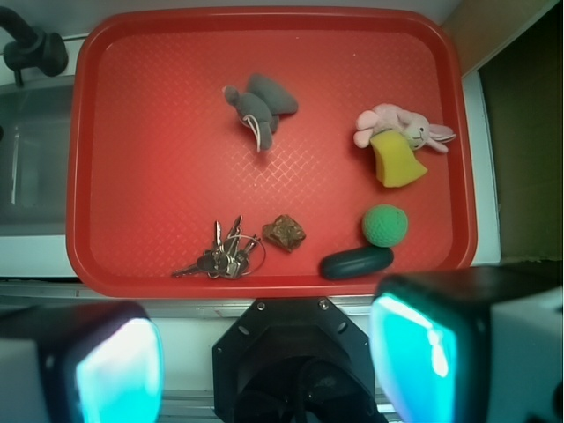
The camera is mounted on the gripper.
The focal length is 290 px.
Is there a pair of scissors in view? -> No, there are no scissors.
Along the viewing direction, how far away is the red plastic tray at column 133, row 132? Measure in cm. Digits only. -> 31.2
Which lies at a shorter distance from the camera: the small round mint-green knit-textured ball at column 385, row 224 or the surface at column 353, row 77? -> small round mint-green knit-textured ball at column 385, row 224
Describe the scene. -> A red tray sits beside a sink with a dark faucet, seen from above by a camera on a gripper. On the tray are a gray plush toy, a pink plush bunny, a yellow sponge-like piece, a green textured ball, a dark oblong object, a bunch of keys and a rough brown lump. The gripper's dark fingers with glowing cyan pads show at the bottom.
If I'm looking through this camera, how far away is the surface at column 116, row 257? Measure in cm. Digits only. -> 29.9
